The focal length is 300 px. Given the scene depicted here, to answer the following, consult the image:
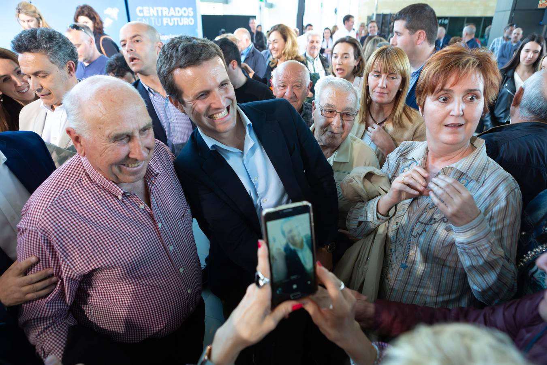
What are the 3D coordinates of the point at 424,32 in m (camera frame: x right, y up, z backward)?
(1.83, 1.82, -3.69)

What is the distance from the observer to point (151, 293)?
4.85ft

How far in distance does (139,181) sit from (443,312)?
5.10 feet

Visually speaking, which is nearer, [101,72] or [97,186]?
[97,186]

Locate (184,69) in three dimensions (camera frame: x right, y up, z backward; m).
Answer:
(-0.45, 0.58, -1.56)

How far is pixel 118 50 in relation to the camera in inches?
218

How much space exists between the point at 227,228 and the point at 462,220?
3.59ft

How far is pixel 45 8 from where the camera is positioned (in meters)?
4.71

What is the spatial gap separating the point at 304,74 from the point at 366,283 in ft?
7.28

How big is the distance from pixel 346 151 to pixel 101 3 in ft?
16.8

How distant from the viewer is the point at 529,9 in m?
9.30

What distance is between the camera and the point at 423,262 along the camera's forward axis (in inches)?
60.0

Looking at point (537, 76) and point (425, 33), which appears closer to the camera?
point (537, 76)

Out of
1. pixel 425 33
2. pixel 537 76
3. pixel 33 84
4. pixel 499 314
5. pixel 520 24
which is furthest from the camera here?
pixel 520 24

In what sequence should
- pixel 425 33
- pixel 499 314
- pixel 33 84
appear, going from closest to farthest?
1. pixel 499 314
2. pixel 33 84
3. pixel 425 33

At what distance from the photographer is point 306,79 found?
3.14 m

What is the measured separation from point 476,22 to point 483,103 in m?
19.9

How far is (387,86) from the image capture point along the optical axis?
264 cm

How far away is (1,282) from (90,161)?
618 mm

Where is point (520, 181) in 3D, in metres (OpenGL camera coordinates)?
(1.42, 0.01, -1.75)

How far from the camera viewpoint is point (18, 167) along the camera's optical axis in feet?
5.33

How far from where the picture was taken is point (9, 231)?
155cm

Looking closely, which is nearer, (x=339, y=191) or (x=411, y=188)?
(x=411, y=188)
